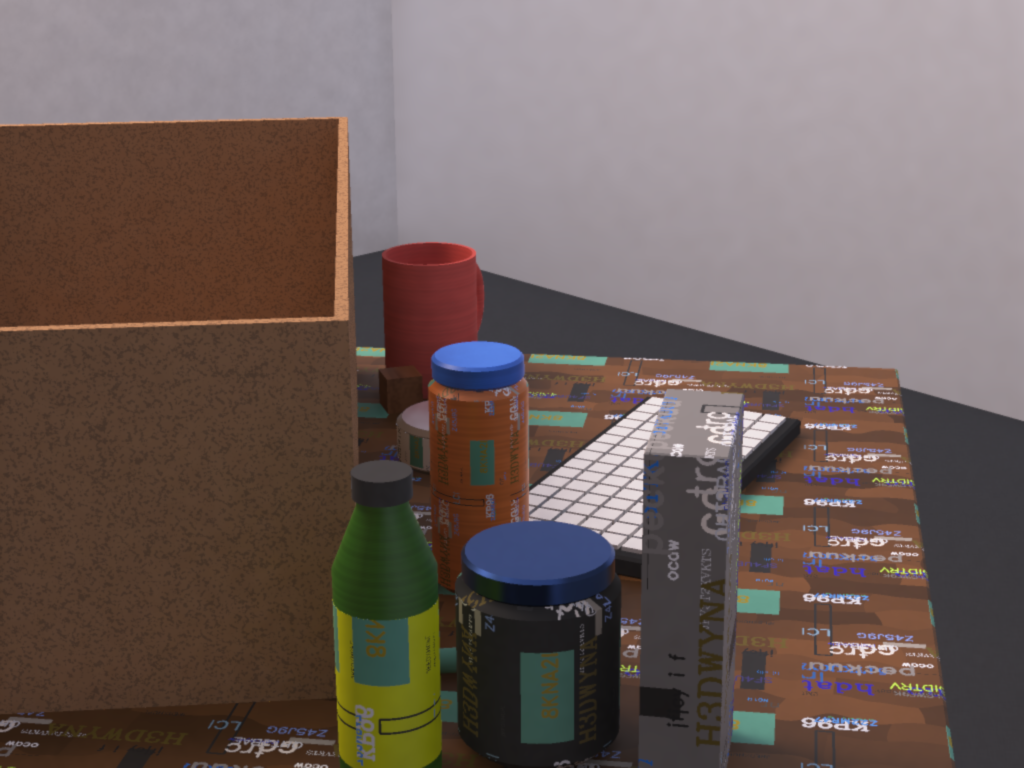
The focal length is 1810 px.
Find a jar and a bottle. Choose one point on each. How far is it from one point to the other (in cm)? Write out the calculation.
Jar: pixel (476, 446), depth: about 109.5 cm
Bottle: pixel (386, 628), depth: about 87.9 cm
Gap across the image: about 9.0 cm
Depth gap = 109.5 - 87.9 = 21.6 cm
Distance = sqrt(gap across the image^2 + depth gap^2) = sqrt(9.0^2 + 21.6^2) = 23.4 cm
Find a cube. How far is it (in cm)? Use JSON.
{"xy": [399, 388], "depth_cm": 145.8}
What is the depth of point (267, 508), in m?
0.97
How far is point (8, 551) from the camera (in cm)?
96.7
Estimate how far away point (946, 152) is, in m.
4.09
